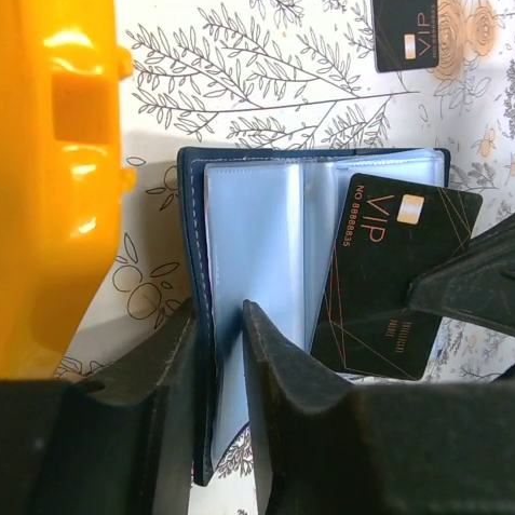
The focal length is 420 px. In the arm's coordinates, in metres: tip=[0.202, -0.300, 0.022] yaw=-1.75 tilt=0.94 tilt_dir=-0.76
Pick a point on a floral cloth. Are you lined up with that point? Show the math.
Floral cloth: at (242, 71)
Where the gripper would land if it went straight down: (221, 311)
Offset right in the image ≈ 0.012 m
Offset up in the image ≈ 0.084 m
Image right, in the arm's axes = (cos(yaw), sin(yaw)) = (cos(-1.75), sin(-1.75)) = (-0.178, -0.984)
Image up, in the arm's axes = (-sin(yaw), cos(yaw)) = (0.984, -0.178)
Move = offset right · image right + offset up · image up = 0.012 · (-0.178, -0.984) + 0.084 · (0.984, -0.178) = (0.081, -0.027) m
Goal = tip + move = (0.202, -0.300) + (0.081, -0.027) = (0.283, -0.327) m
Distance to move = √(0.081² + (-0.027)²) = 0.085 m
Lined up (within 0.02 m)? 0.085 ≥ 0.02, so no
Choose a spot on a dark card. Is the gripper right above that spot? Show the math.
Dark card: at (401, 228)
Where the gripper would land if it went straight down: (221, 311)
Offset right in the image ≈ 0.070 m
Offset up in the image ≈ 0.028 m
Image right, in the arm's axes = (cos(yaw), sin(yaw)) = (cos(-1.75), sin(-1.75)) = (-0.178, -0.984)
Image up, in the arm's axes = (-sin(yaw), cos(yaw)) = (0.984, -0.178)
Move = offset right · image right + offset up · image up = 0.070 · (-0.178, -0.984) + 0.028 · (0.984, -0.178) = (0.015, -0.074) m
Goal = tip + move = (0.202, -0.300) + (0.015, -0.074) = (0.217, -0.374) m
Distance to move = √(0.015² + (-0.074)²) = 0.076 m
Lined up (within 0.02 m)? 0.076 ≥ 0.02, so no
